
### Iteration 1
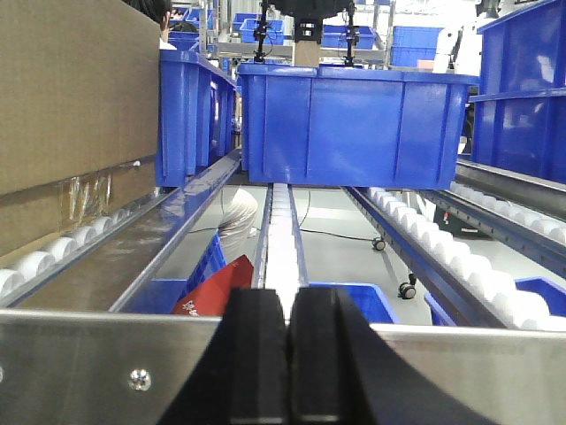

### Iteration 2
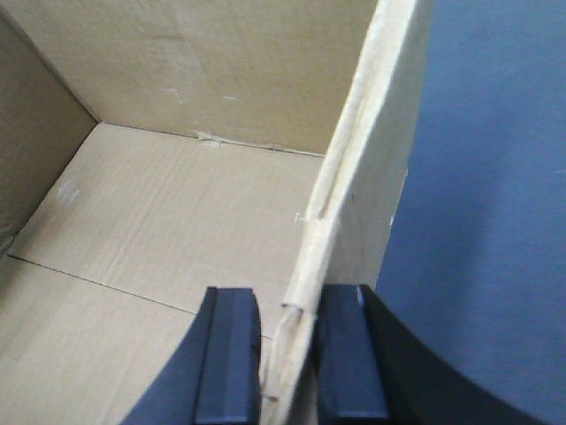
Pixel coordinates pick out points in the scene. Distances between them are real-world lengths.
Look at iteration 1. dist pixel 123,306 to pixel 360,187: 54.6 cm
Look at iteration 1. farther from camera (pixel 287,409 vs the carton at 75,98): The carton at 75,98
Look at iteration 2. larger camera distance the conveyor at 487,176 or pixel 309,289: The conveyor at 487,176
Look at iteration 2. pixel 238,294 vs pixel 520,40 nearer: Pixel 238,294
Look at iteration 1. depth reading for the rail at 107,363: 17.7 cm
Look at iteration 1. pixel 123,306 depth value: 23.1 cm
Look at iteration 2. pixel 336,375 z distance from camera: 7.9 cm
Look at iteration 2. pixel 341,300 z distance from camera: 9.7 cm
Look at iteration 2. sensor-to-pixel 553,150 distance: 50.1 cm
